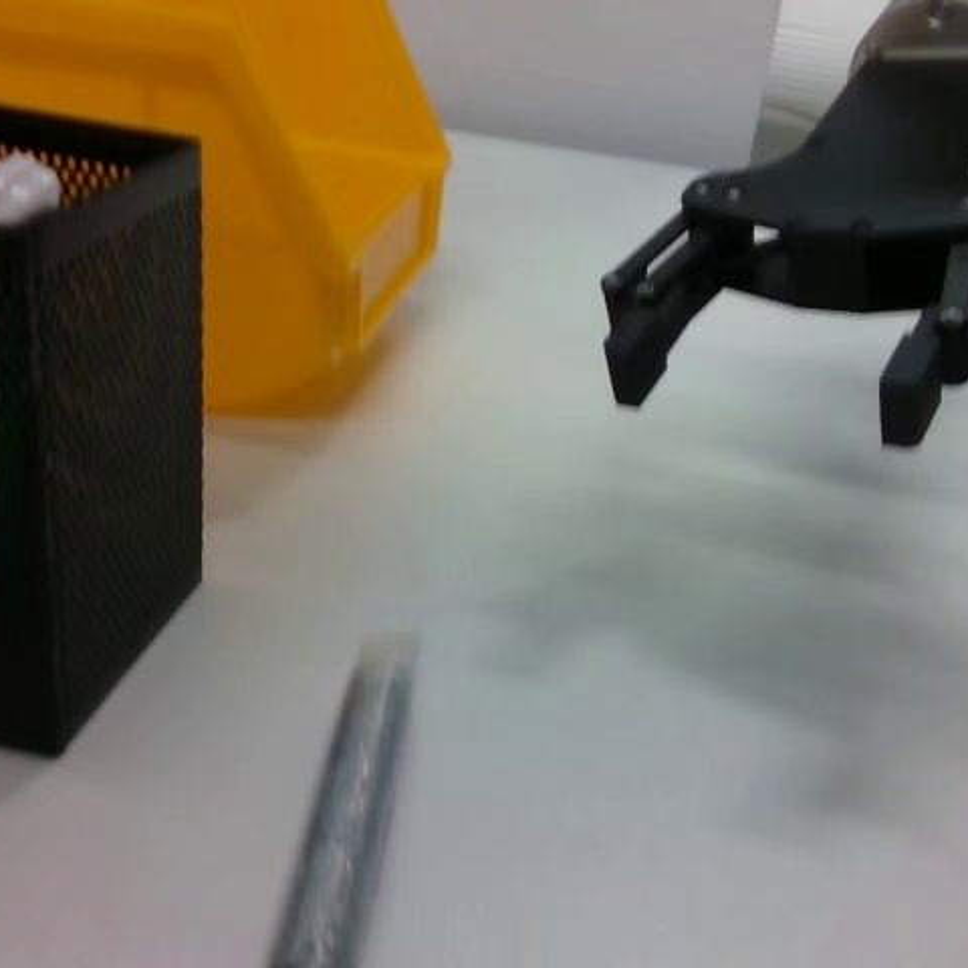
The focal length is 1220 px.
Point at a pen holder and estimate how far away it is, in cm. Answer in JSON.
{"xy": [23, 357], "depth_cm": 21.0}
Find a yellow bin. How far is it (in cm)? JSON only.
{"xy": [301, 99], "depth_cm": 46.0}
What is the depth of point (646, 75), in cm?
78.1
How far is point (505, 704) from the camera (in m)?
0.283
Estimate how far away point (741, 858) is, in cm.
24.8
